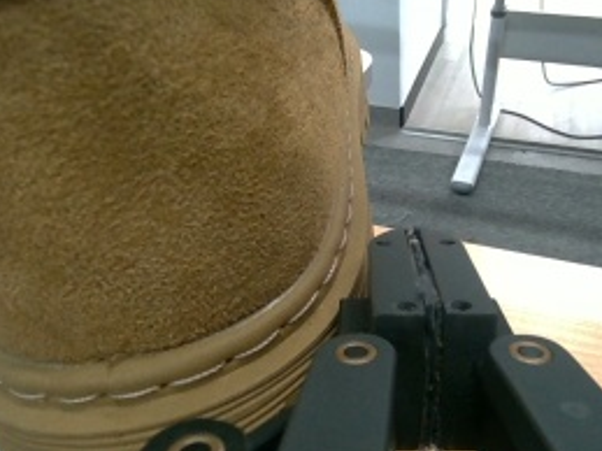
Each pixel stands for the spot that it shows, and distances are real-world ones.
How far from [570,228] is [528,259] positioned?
1032mm

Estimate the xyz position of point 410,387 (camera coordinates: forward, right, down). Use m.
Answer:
(0.078, 0.017, 0.026)

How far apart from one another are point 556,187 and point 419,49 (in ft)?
2.40

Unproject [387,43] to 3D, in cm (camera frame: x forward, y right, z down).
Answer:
(155.2, 26.8, -56.3)

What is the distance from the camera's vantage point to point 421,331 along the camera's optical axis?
7.7 cm

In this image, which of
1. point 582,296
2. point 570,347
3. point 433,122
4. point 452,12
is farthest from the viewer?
point 452,12

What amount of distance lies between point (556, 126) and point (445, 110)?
0.39 metres

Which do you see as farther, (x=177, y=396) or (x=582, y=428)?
(x=177, y=396)

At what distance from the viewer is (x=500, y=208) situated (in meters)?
1.36

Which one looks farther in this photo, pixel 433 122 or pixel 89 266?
pixel 433 122

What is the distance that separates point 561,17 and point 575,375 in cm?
159.2

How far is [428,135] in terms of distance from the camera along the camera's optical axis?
65.49 inches

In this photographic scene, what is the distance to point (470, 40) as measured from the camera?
83.50 inches

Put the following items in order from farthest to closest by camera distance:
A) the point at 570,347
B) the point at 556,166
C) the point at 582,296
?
the point at 556,166 → the point at 582,296 → the point at 570,347

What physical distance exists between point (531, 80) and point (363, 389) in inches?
82.48

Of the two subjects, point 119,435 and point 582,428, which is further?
point 119,435

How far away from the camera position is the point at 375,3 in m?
1.49

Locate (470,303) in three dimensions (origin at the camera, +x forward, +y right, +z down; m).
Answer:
(0.078, 0.027, 0.013)

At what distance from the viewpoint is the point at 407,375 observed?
0.08m

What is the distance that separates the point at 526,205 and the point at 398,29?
25.67 inches

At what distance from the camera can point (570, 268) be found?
36.8cm

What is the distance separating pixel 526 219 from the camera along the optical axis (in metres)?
1.31

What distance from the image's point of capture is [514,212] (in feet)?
4.38
